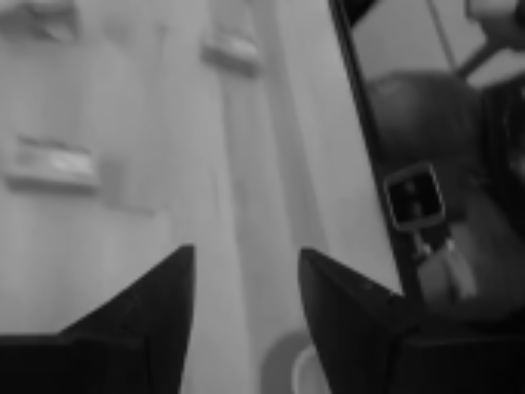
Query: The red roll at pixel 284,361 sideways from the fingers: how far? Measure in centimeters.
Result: 3.1 to the right
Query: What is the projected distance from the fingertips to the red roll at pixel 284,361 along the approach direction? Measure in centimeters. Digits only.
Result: 7.0
